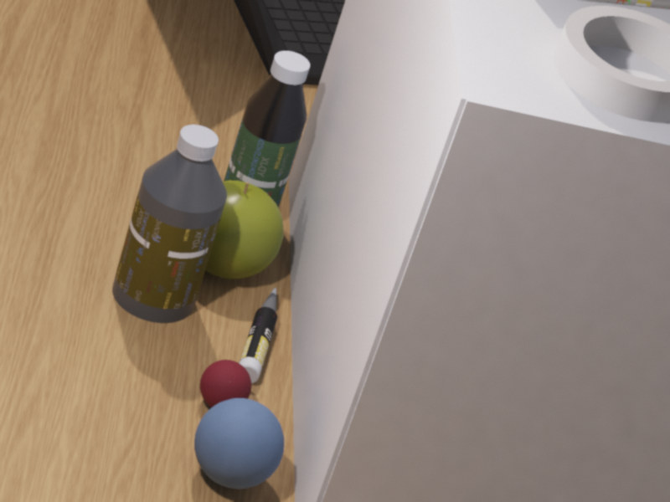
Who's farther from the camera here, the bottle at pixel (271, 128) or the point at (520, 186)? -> the bottle at pixel (271, 128)
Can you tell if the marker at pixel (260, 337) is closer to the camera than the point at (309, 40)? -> yes
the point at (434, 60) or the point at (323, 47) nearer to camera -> the point at (434, 60)
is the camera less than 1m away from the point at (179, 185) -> no
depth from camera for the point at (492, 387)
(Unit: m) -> around 1.68m
